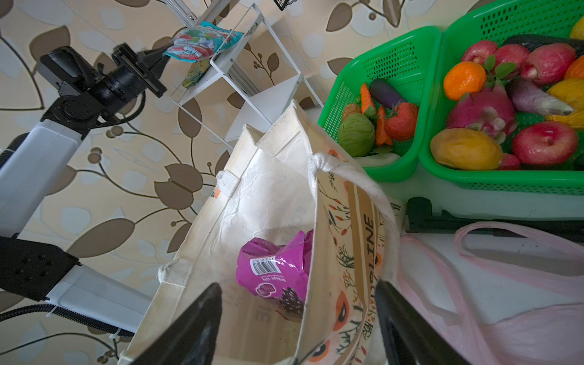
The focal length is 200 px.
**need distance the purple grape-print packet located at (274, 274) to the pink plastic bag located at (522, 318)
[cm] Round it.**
31 centimetres

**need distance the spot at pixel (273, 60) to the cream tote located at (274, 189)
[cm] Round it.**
58 centimetres

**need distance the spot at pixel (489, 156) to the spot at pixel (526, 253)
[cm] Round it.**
13 centimetres

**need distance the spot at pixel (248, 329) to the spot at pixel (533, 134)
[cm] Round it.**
48 centimetres

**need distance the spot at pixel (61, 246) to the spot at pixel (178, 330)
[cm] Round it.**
75 centimetres

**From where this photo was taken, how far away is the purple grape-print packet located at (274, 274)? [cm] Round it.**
25 centimetres

